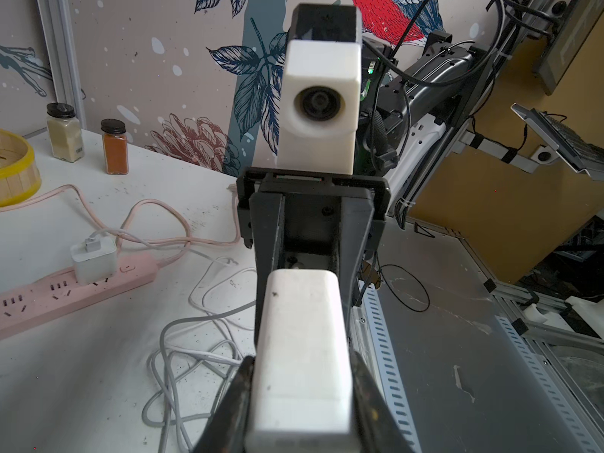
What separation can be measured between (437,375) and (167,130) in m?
0.864

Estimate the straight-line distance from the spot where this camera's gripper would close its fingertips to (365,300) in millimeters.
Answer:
478

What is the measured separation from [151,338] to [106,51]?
0.685 m

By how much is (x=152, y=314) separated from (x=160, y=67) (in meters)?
0.594

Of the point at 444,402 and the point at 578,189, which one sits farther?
the point at 578,189

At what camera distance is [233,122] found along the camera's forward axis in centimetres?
72.6

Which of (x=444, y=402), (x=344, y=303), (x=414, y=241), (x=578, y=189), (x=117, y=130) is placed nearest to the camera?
(x=344, y=303)

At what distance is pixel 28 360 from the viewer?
0.948 feet

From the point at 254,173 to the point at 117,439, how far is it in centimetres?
31.2

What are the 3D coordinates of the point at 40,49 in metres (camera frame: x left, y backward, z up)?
(0.641, -0.597, 0.406)

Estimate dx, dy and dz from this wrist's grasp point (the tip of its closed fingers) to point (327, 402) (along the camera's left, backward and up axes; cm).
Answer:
(-0.9, 2.7, 0.4)

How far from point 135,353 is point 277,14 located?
2.266 ft

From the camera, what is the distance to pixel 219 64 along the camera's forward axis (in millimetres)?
642

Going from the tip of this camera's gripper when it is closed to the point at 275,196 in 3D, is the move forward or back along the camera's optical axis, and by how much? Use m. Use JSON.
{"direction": "forward", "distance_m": 0.053}

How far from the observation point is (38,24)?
1.896 ft

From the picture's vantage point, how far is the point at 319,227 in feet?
0.562

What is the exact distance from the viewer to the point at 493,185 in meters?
0.883

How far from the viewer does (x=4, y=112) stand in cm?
54.9

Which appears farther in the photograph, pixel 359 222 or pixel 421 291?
pixel 421 291

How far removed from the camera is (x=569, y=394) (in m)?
0.548

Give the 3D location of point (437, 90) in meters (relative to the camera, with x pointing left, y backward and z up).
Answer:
(-0.171, -0.324, 0.162)

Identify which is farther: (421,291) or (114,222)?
(421,291)

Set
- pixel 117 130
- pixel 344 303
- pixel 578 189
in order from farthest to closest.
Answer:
pixel 578 189 > pixel 117 130 > pixel 344 303

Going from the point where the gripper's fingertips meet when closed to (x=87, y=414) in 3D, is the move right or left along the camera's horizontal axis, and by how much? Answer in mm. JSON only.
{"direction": "left", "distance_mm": 231}

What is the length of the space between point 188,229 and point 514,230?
1.141 m

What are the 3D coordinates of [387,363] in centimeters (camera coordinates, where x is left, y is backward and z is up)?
(-14.8, -45.2, -22.2)

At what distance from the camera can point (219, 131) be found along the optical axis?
740 millimetres
